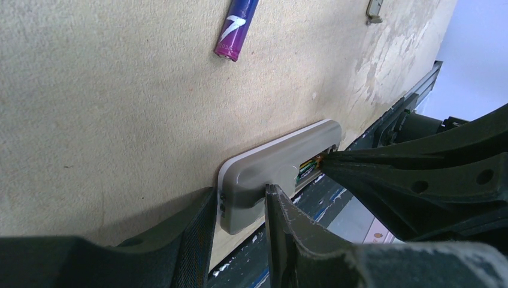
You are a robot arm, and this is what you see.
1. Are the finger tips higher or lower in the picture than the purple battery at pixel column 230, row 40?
lower
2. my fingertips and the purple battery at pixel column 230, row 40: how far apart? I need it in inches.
3.1 inches
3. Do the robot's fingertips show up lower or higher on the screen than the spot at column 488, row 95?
lower
